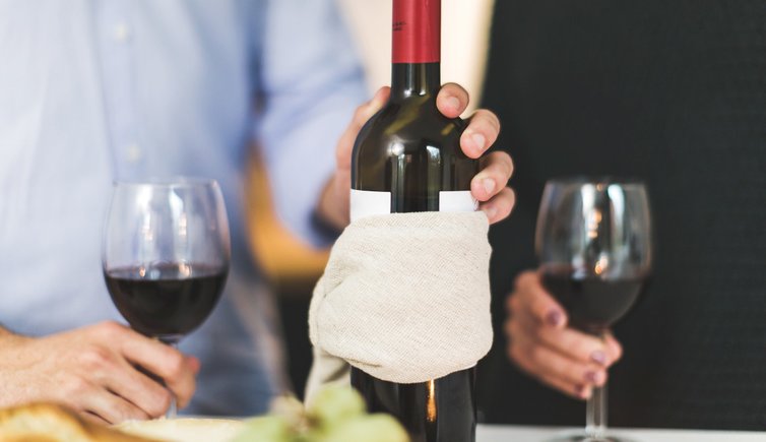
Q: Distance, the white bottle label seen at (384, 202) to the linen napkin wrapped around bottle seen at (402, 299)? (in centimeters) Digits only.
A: 6.5
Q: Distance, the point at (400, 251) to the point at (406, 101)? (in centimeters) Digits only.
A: 10.7
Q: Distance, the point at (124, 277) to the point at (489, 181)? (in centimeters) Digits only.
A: 25.3
